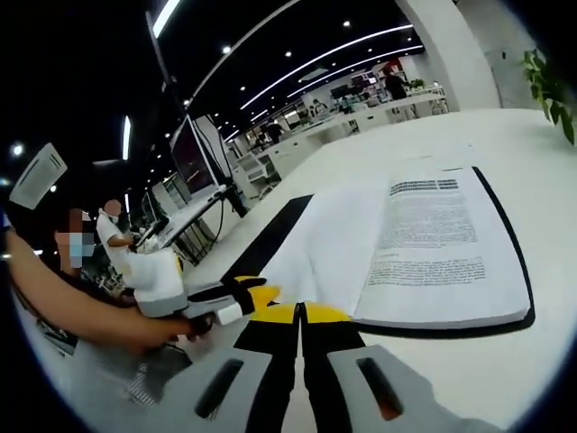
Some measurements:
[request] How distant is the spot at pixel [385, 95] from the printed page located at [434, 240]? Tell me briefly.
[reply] About 486.6 cm, straight-line.
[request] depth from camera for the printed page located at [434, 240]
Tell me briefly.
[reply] 17.8 cm.
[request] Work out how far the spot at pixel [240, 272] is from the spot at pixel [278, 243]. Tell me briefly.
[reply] Close to 9.6 cm.
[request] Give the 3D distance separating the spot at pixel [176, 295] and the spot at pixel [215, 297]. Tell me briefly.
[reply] roughly 6.0 cm
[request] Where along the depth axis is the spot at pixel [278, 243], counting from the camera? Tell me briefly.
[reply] I'd estimate 37.8 cm.
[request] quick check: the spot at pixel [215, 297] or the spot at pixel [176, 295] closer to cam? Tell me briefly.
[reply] The spot at pixel [176, 295] sits closer.
